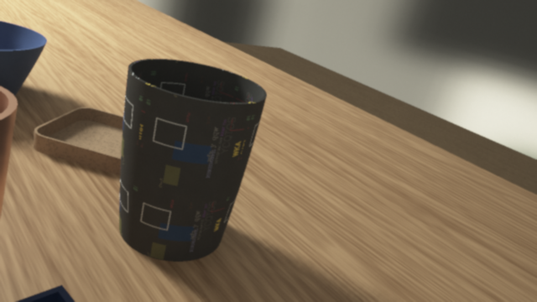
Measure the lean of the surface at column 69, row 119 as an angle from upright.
1°

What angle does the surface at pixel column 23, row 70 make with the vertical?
24°

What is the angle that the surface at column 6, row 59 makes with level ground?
69°

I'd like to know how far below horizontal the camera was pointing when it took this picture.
22°

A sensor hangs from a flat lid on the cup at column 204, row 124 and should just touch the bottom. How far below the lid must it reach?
103 millimeters

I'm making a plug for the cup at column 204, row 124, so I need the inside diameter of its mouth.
79 millimeters

